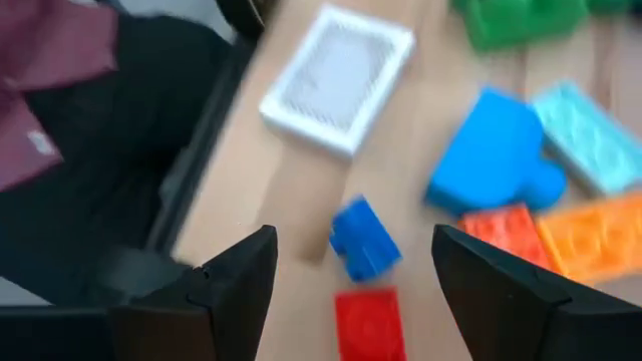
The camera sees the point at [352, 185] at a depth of 197 millimetres.
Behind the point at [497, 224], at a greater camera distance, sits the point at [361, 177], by 40 millimetres.
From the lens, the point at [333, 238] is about 154 millimetres away.
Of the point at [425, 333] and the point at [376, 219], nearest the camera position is the point at [376, 219].
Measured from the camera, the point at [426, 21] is 229 millimetres away.
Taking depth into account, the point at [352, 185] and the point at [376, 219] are 59 millimetres apart.
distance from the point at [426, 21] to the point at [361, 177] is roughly 126 millimetres
